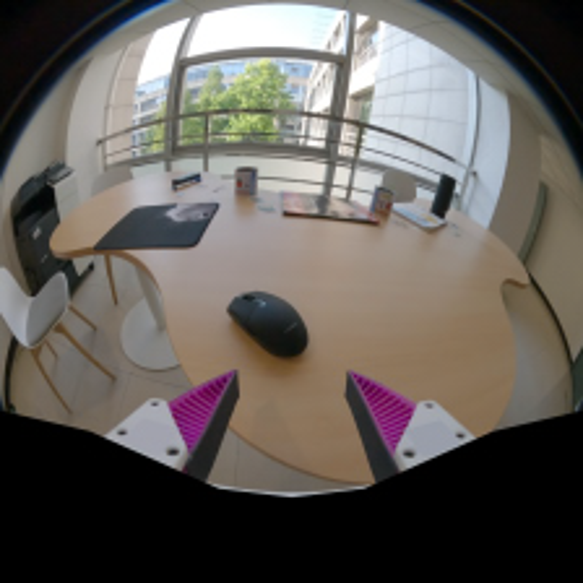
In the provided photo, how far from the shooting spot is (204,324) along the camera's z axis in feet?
0.900

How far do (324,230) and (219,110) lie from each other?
1748 millimetres

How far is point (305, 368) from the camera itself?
24.4cm

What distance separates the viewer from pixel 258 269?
37.5 cm

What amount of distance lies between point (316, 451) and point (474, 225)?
1.429 metres

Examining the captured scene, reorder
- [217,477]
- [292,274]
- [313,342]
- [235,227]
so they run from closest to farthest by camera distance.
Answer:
[313,342], [292,274], [235,227], [217,477]

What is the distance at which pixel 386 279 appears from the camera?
0.395 metres

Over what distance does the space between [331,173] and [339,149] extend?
23.5 centimetres

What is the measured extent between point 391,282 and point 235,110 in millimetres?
1906

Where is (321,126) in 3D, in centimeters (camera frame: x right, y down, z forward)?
(25.5, -141.9, 157.5)

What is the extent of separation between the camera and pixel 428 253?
511 millimetres

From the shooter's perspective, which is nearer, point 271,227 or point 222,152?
point 271,227

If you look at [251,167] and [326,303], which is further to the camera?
[251,167]

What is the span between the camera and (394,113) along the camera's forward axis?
140.0 centimetres

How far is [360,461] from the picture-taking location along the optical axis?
163 millimetres

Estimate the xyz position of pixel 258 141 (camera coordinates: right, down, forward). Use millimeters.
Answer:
(-285, -1289, 1653)

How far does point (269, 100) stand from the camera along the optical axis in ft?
4.515

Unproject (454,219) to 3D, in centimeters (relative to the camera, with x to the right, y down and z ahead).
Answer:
(81.3, -35.5, 88.2)

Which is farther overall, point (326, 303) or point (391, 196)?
point (391, 196)

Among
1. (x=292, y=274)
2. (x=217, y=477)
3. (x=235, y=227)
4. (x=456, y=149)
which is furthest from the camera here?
(x=456, y=149)

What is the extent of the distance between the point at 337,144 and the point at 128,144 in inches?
82.34

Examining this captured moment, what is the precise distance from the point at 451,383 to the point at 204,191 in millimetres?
828

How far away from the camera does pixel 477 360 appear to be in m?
0.261
